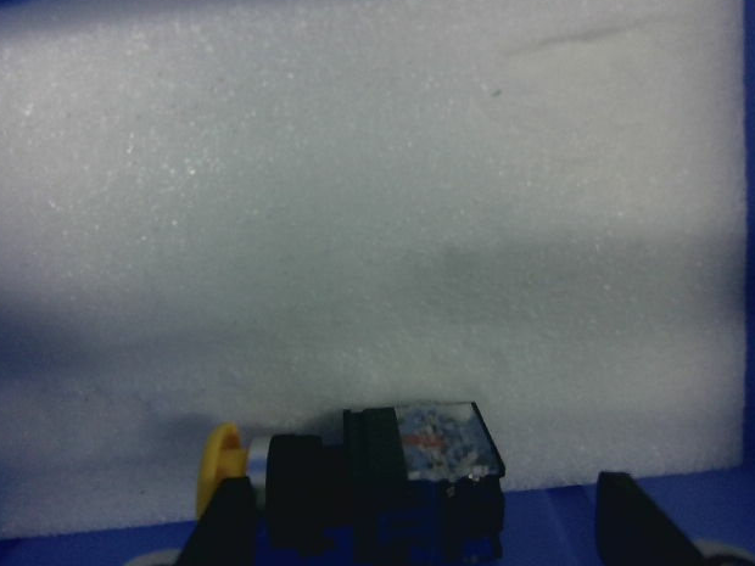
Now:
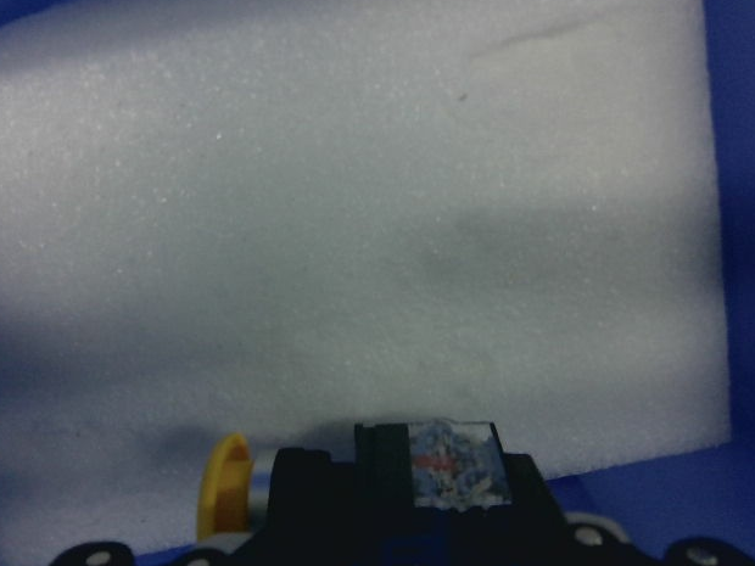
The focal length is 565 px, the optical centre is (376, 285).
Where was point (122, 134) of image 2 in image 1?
[159, 103]
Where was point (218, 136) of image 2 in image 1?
[253, 113]
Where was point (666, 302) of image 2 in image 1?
[686, 315]
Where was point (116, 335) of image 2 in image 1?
[134, 302]
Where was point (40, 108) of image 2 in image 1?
[83, 72]
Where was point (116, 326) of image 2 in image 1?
[134, 293]
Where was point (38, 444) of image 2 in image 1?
[46, 405]
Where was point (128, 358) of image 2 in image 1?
[143, 326]
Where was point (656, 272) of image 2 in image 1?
[678, 284]
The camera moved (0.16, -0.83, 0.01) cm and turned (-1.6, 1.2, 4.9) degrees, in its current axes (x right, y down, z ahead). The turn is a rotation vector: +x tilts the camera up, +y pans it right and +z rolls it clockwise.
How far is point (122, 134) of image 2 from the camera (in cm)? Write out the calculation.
In image 1: (159, 103)
Lens distortion: small
With the camera's turn undone = (159, 103) rotated by (1.6, -1.2, -4.9) degrees = (128, 104)
Shift in y = 104 - 134 = -30 px
Pixels from centre = 104 - 285 = -181 px
Depth = (focal length * move down - pixels from centre * move ahead) / shift = (565 * (-0.83) - (-181) * 0.01) / (-30) = (-468.95 - (-1.81)) / (-30) = -467.14 / (-30) = 15.6 cm
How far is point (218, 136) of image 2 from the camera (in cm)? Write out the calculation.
In image 1: (253, 113)
Lens distortion: small
With the camera's turn undone = (253, 113) rotated by (1.6, -1.2, -4.9) degrees = (224, 107)
Shift in y = 107 - 136 = -29 px
Pixels from centre = 107 - 285 = -178 px
Depth = (focal length * move down - pixels from centre * move ahead) / shift = (565 * (-0.83) - (-178) * 0.01) / (-29) = (-468.95 - (-1.78)) / (-29) = -467.17 / (-29) = 16.1 cm
